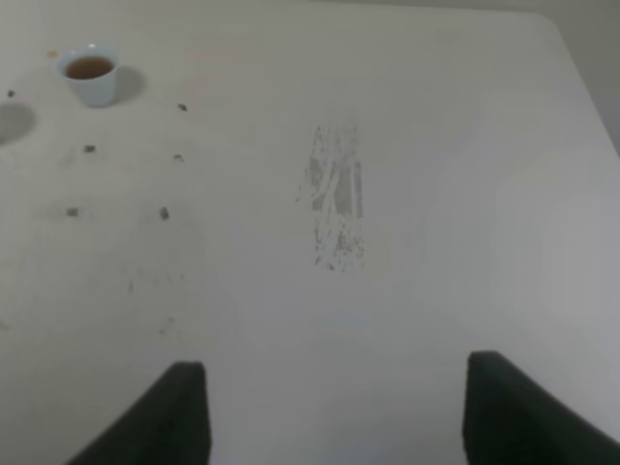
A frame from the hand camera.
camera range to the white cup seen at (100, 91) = 53.6 centimetres
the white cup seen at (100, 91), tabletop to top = 2.9 centimetres
